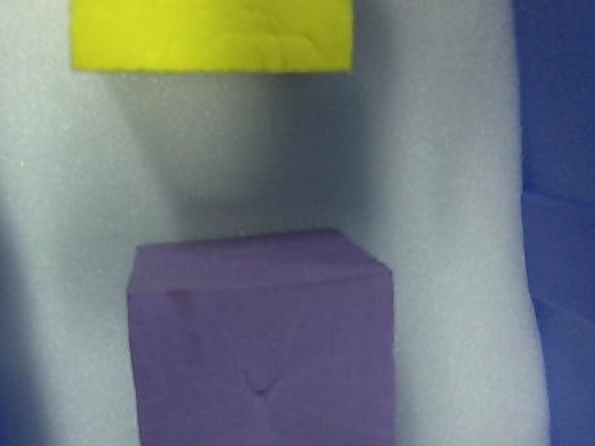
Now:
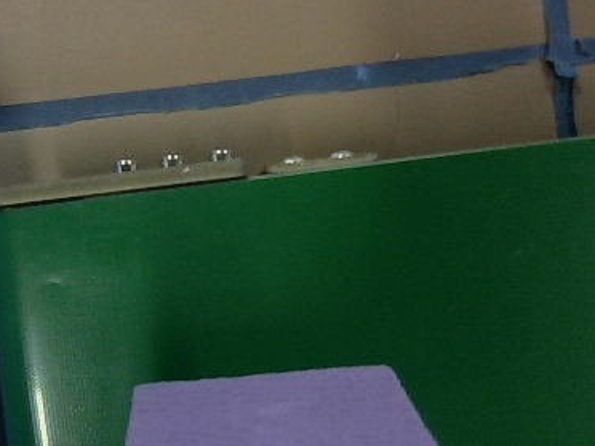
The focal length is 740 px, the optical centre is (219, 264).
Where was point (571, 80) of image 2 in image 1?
out of view
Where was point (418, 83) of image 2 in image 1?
out of view
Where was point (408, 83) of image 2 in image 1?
out of view
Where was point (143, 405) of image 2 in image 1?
moved
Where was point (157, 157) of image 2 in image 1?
out of view
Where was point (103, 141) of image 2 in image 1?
out of view
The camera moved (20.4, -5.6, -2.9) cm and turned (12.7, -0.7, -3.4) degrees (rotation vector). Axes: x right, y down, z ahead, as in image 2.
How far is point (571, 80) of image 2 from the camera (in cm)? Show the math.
Same point in image 1: out of view, so can't triangulate
Depth ≈ 28.7 cm
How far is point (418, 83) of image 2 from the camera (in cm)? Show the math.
Same point in image 1: out of view, so can't triangulate
Depth ≈ 28.6 cm
